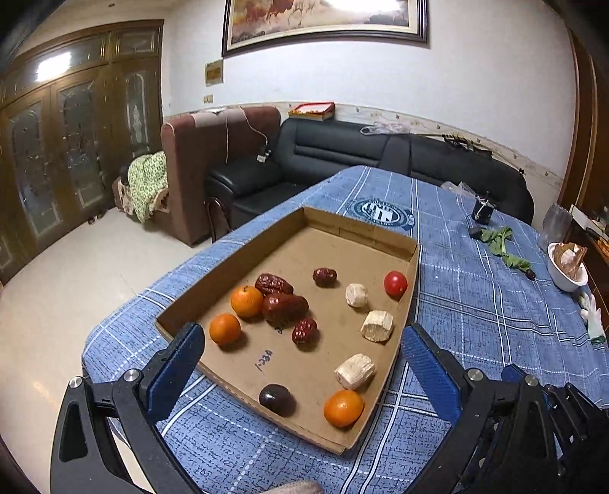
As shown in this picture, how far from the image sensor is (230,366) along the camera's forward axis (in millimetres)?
196

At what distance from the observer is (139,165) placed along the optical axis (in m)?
1.564

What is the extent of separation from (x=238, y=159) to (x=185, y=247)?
777 millimetres

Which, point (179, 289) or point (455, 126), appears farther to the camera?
point (455, 126)

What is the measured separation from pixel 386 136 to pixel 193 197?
1307mm

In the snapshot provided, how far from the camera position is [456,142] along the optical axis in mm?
1123

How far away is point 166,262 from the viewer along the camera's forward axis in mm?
1490

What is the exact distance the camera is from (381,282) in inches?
11.93

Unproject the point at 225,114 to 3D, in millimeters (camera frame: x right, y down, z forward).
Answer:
(-522, -952, 1301)

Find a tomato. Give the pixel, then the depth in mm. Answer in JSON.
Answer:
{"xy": [395, 283], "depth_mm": 272}

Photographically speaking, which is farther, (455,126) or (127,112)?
(127,112)

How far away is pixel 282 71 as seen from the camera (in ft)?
4.987

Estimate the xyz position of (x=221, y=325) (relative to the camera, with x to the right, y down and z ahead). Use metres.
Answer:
(-0.076, 0.065, 0.202)

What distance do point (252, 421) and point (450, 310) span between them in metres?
0.272

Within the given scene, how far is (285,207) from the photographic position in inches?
18.00

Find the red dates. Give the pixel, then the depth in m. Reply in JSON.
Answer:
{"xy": [286, 307], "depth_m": 0.230}

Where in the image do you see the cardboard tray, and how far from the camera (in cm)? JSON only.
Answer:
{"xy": [236, 262], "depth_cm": 28.7}

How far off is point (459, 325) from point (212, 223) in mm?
1610

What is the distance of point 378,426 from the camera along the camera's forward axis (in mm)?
153

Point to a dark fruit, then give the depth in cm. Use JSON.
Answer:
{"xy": [277, 398], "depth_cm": 16.1}

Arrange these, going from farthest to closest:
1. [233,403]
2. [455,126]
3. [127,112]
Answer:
[127,112] → [455,126] → [233,403]
